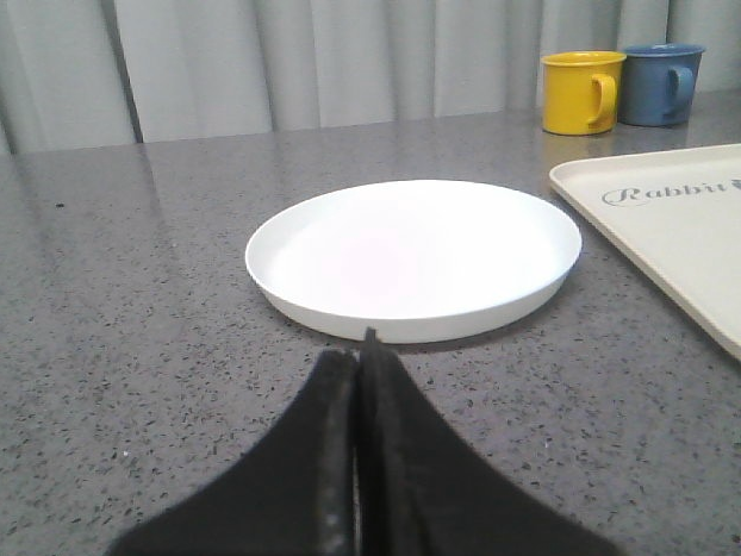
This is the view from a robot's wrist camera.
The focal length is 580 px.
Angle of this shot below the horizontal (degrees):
27
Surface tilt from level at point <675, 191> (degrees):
2
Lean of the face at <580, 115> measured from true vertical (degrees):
4
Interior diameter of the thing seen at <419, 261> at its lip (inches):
7
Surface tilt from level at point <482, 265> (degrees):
1
